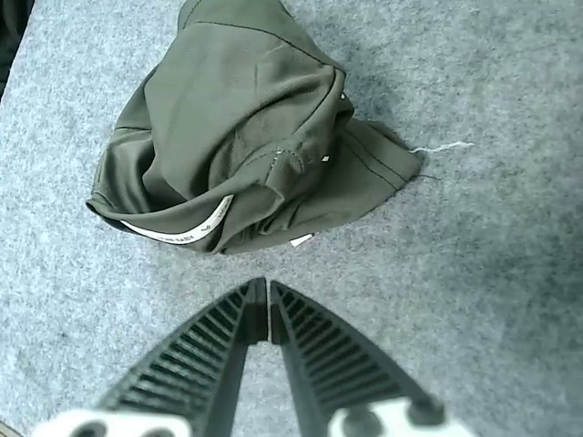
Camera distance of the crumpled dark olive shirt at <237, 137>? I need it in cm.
About 18.5cm.

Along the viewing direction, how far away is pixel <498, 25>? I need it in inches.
8.7in, roughly.

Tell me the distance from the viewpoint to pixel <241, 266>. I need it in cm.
Its depth is about 25.5cm.

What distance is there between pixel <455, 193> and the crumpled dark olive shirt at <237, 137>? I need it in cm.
roughly 11.6cm

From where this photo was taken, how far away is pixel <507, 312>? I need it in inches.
Close to 7.7in.

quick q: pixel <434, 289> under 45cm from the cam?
Yep.

